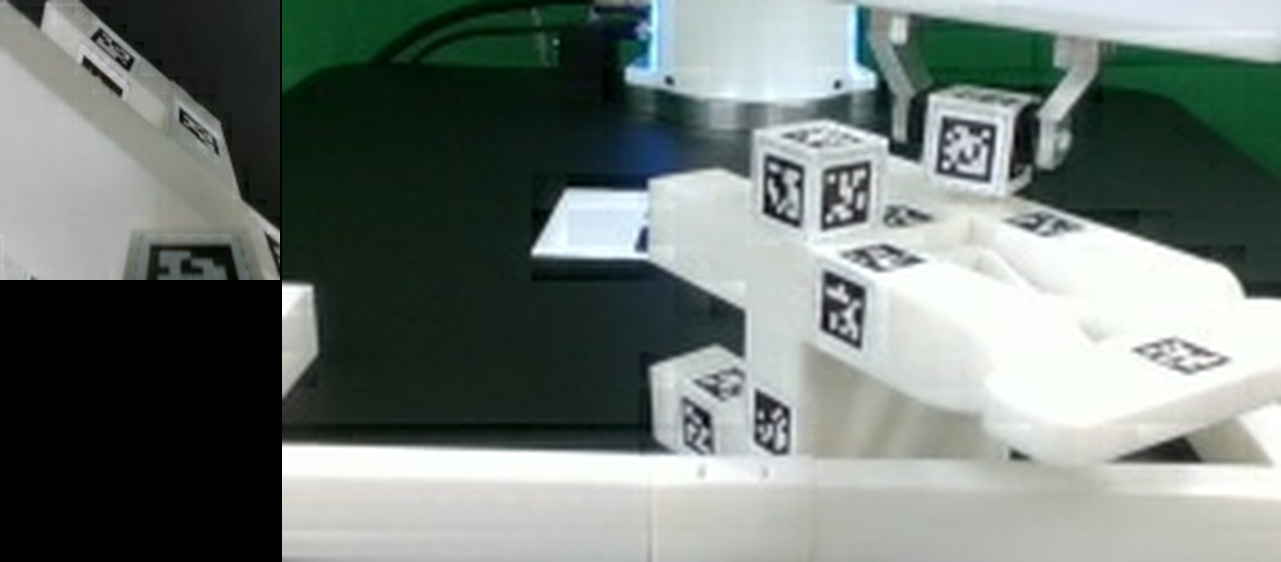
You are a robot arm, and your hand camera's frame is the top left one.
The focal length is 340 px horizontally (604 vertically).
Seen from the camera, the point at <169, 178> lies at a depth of 3.9 inches.
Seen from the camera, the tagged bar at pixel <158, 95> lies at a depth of 6.3 inches.
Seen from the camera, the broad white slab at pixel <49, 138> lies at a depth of 3.9 inches.
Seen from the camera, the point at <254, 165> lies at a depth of 7.4 inches.
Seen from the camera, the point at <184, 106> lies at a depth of 6.4 inches.
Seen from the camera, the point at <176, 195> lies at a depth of 3.8 inches.
